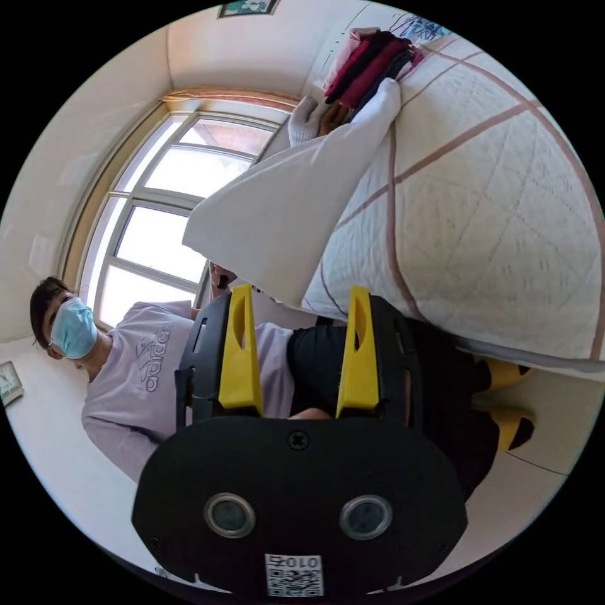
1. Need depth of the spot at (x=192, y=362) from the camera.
7.0 centimeters
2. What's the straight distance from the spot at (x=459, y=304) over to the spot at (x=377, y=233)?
11.3 centimeters
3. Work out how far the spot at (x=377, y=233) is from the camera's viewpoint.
17.5 centimeters
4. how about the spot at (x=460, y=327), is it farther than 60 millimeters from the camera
yes
